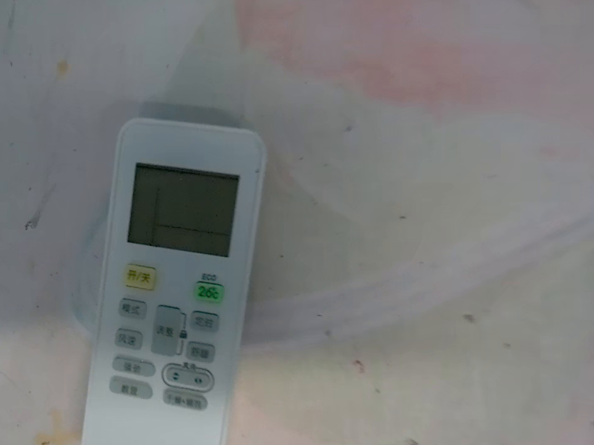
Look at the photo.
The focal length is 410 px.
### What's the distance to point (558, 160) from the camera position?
170mm

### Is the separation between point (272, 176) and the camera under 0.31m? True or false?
true

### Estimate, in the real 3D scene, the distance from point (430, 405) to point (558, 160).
93mm

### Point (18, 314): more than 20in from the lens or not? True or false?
false

